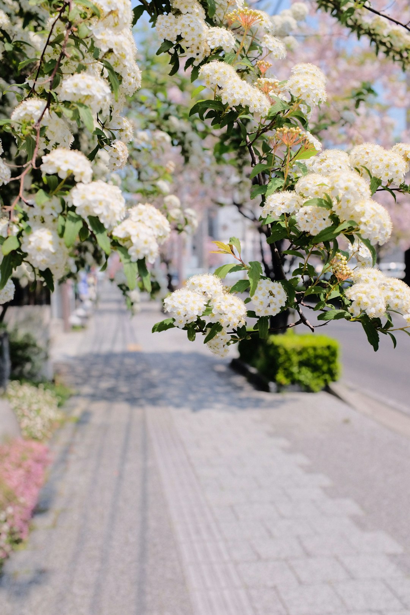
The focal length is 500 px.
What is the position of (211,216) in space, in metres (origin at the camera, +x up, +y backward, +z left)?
(3.17, -17.25, -0.23)

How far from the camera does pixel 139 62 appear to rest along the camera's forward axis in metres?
6.19

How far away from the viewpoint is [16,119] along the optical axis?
5.13 feet

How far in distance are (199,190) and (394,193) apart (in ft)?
45.7

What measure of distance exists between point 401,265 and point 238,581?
38.3 meters

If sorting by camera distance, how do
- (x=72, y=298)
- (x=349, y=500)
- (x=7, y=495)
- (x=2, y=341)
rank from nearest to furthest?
(x=7, y=495) → (x=349, y=500) → (x=2, y=341) → (x=72, y=298)

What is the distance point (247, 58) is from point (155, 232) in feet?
4.27

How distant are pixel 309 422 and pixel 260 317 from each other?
21.0 ft

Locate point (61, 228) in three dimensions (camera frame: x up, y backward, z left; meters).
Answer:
(0.21, -1.35, 0.39)

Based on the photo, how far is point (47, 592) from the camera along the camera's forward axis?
3.72 m

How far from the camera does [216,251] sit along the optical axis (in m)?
1.77

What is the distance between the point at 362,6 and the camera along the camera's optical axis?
323 cm

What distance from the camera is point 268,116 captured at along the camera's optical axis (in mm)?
2004

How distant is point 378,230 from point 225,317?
1.89ft

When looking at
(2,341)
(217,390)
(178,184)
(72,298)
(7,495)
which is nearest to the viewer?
(7,495)

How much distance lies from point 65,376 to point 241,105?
32.7ft

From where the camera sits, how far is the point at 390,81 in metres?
14.6

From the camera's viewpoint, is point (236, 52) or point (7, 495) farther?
point (7, 495)

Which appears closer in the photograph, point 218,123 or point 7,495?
point 218,123

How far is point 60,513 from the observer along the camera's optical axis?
4.91m

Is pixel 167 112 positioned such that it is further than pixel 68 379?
No

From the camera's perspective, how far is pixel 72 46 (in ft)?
5.21

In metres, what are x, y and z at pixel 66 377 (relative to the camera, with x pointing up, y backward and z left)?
(-1.55, -11.09, 3.09)
